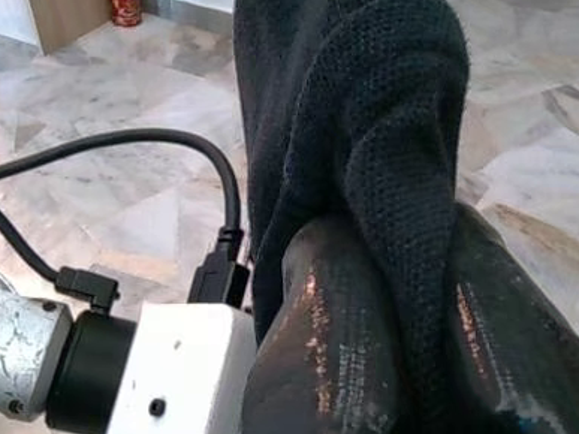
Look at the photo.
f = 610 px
Question: Is the camera closer to the knit cloth at <365, 107> than to the spot at <157, 397>? Answer in JSON.
Answer: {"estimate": true}

Question: Need the camera-distance difference: the spot at <237, 291> minus the spot at <335, 111>. Answer in centimetres. Answer in JSON.
Answer: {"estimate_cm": 14.8}

Question: Quick one: depth of the spot at <358, 255>? Answer in centimetres. Answer in JSON.
Answer: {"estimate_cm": 6.9}

Question: Find the depth of the spot at <385, 39>. Answer in centimetres. Answer in JSON.
Answer: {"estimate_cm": 7.3}

Question: From the camera, how far is the spot at <434, 255>? Answer in centimetres. Answer in JSON.
Answer: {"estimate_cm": 6.5}

